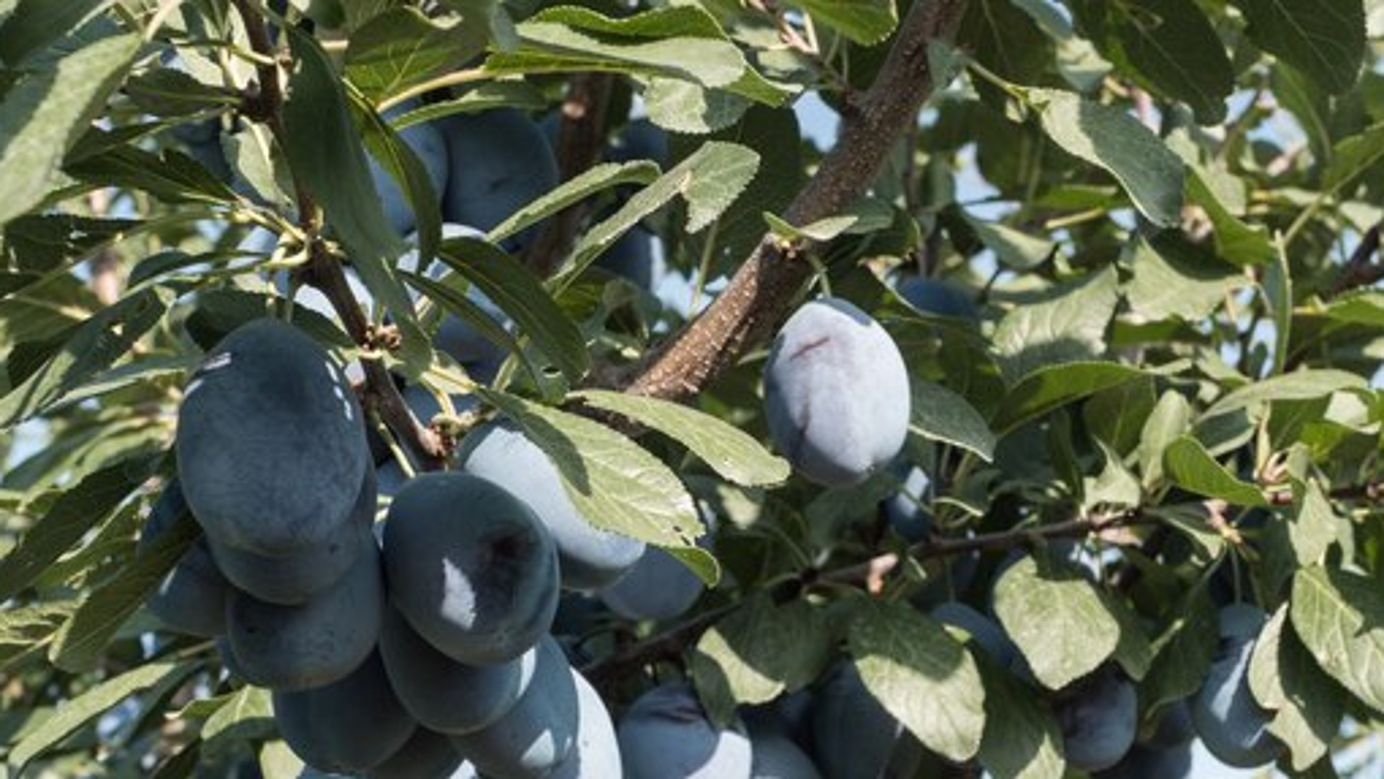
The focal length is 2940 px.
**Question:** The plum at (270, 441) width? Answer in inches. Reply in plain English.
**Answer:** A grasp on the plum at (270, 441) requires a jaw opening of about 1.5 in.

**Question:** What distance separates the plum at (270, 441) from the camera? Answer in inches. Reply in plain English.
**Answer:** In this image, the depth of the plum at (270, 441) is roughly 23.4 in.

